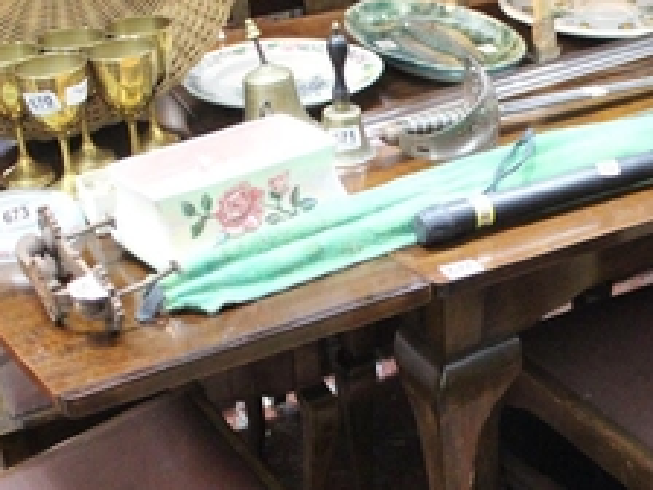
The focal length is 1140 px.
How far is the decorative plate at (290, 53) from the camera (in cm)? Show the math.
Opposite edges: (185, 75), (383, 75)
Physical span ≈ 28.4 cm
Apparent span = 383 − 185 = 198 px
Depth = focal length × physical span ÷ apparent span = 1140 × 28.4 ÷ 198 = 163.5 cm
